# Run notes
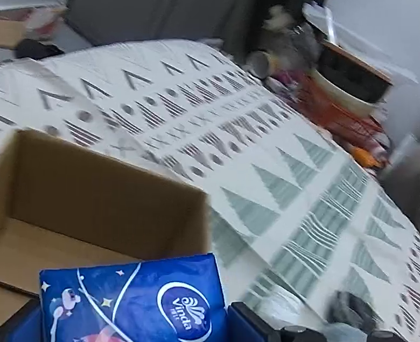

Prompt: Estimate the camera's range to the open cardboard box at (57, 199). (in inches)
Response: About 12.0 inches

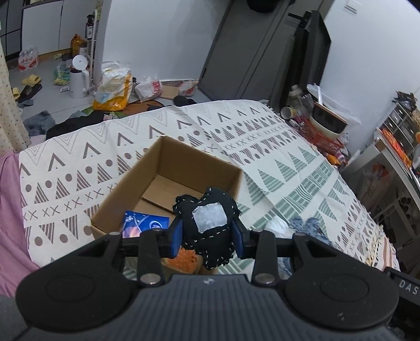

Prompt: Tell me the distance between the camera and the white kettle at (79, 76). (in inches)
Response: About 38.6 inches

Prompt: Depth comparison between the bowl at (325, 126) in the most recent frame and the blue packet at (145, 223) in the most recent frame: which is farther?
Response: The bowl

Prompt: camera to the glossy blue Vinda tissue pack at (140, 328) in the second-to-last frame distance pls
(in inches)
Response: About 5.0 inches

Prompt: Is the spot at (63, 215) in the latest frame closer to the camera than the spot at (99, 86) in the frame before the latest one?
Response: Yep

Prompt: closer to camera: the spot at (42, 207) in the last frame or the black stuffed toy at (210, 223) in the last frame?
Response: The black stuffed toy at (210, 223) in the last frame

